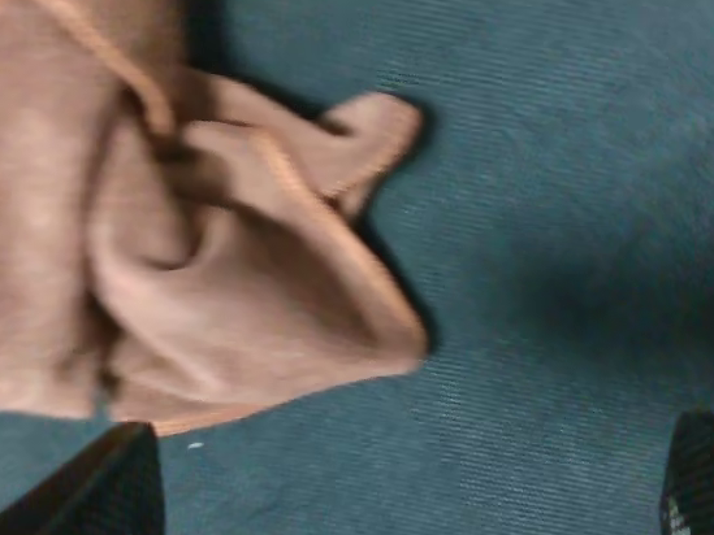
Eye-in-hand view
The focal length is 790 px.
Say whether the crumpled red-brown cloth at <171, 238> is located less than 10 inches from the camera that shot this. Answer in JSON.
Answer:
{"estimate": true}
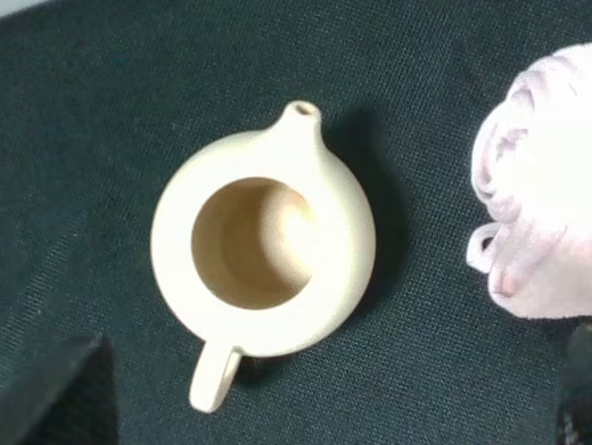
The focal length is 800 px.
Say whether the spot at pixel <327, 4> is located less than 30 inches from the camera that shot this. Answer in JSON.
Answer:
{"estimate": true}
